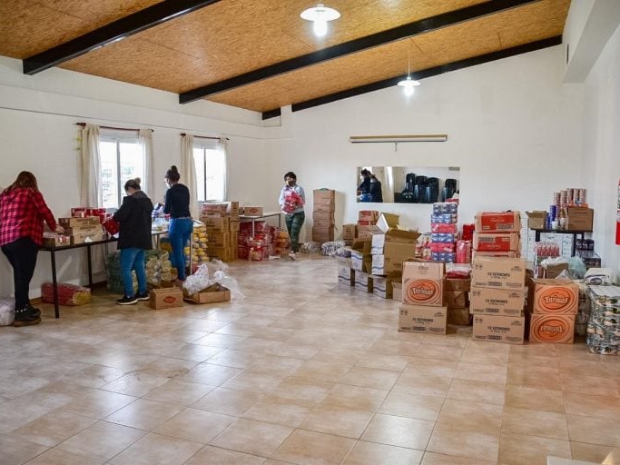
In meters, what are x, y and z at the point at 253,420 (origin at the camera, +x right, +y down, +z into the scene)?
(-0.34, 1.15, 3.17)

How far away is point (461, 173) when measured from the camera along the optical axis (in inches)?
368

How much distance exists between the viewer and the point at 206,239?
8.34 metres

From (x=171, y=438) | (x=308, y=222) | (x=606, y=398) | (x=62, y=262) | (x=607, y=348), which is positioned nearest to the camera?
(x=171, y=438)

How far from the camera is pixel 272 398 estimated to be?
3.50 meters

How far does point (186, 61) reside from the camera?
6.94m

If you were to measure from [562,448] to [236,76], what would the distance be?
22.2ft

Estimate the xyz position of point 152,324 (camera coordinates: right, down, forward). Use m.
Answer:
(-1.60, 0.94, 5.29)

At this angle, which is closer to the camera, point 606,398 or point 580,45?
point 606,398

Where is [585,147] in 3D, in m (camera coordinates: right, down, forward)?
(4.16, -1.28, 7.81)

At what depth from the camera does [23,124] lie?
6008mm

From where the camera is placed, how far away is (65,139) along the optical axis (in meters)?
6.54

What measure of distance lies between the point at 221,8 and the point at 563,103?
5.98 metres

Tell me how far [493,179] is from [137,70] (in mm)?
6071

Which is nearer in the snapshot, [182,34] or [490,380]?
[490,380]

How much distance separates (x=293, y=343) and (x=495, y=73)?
260 inches

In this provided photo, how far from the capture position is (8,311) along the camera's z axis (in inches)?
205

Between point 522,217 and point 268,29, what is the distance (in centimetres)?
533

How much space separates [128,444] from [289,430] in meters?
0.90

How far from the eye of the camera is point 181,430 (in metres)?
3.04

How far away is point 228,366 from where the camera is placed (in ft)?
13.5

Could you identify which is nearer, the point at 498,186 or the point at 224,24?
the point at 224,24

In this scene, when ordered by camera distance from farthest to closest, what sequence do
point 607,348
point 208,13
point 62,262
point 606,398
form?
point 62,262 → point 208,13 → point 607,348 → point 606,398
